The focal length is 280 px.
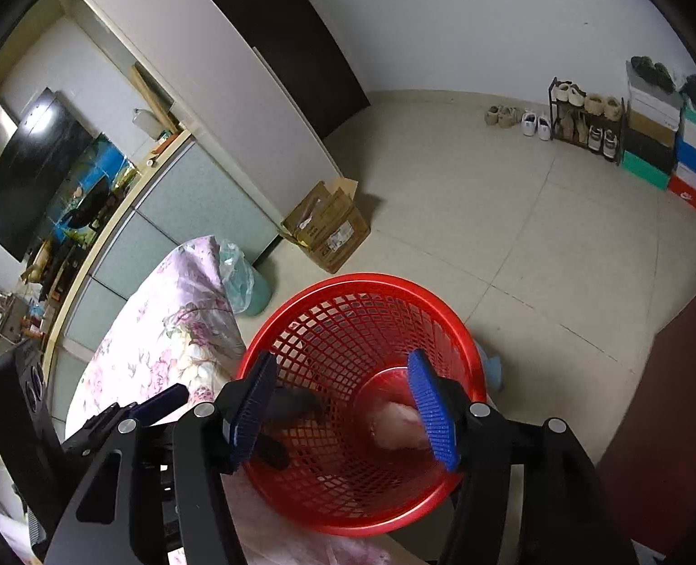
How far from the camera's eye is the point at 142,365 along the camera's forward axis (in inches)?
11.63

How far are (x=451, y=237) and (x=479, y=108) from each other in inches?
42.44

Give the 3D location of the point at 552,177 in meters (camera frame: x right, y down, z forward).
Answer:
(0.893, -0.461, 0.908)

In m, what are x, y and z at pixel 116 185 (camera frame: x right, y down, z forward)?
(-1.271, -0.545, 1.069)

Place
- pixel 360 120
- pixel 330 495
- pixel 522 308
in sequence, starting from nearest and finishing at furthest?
pixel 330 495 < pixel 522 308 < pixel 360 120

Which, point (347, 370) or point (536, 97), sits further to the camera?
point (536, 97)

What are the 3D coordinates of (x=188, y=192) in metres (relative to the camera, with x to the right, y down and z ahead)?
(-0.675, -0.387, 1.003)

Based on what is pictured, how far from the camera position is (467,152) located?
3.933ft

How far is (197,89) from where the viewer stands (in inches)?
24.84

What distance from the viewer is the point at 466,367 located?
15.8 centimetres

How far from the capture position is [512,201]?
950mm

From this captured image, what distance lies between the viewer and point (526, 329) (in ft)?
2.342

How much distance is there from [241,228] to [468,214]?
1.021 meters

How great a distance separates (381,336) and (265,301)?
1024 mm

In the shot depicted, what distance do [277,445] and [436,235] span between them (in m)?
0.973

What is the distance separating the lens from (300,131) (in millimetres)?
941

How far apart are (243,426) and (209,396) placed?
193mm

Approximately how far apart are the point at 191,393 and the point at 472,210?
1.101 metres

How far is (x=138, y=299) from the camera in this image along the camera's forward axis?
0.409 meters

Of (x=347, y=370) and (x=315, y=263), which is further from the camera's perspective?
(x=315, y=263)

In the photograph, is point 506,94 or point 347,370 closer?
point 347,370

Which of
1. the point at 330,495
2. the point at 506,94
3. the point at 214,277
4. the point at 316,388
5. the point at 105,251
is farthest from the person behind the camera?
the point at 506,94

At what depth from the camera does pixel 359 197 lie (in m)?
1.357
